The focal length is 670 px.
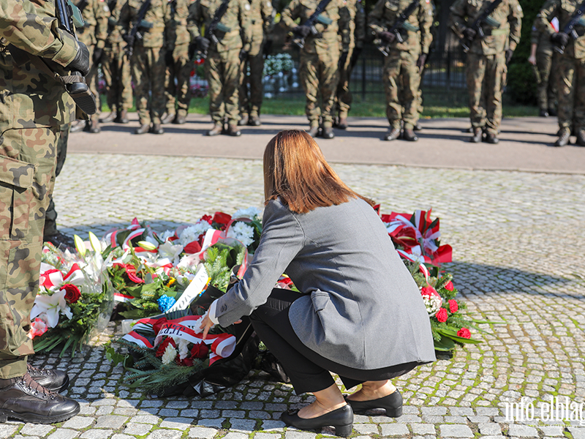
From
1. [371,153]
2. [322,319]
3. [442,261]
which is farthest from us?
[371,153]

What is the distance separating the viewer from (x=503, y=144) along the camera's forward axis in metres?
10.7

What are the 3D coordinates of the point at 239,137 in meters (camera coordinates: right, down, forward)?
(-0.90, -1.40, 11.33)

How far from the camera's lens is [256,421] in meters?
3.16

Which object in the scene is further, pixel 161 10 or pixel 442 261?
pixel 161 10

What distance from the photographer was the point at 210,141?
1091 cm

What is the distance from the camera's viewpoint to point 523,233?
20.7 feet

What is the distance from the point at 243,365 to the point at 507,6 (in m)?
8.59

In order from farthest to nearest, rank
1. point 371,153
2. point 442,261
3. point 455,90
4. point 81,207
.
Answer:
point 455,90
point 371,153
point 81,207
point 442,261

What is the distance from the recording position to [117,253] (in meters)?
4.64

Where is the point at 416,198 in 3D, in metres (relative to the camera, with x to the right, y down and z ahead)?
(1.40, -0.24, 7.52)

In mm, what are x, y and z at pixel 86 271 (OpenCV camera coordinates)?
(-1278, 325, 4134)

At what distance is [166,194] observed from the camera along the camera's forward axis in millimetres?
7598

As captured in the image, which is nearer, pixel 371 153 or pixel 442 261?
pixel 442 261

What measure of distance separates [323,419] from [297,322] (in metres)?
0.48

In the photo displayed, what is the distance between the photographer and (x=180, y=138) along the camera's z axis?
11.2 metres

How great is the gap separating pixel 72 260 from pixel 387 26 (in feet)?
25.1

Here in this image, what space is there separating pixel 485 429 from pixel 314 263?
43.4 inches

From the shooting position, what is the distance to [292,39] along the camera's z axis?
35.5ft

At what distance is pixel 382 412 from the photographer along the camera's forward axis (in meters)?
3.20

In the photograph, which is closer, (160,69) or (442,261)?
(442,261)

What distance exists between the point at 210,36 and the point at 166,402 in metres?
8.63

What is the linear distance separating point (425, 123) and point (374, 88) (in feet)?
17.3
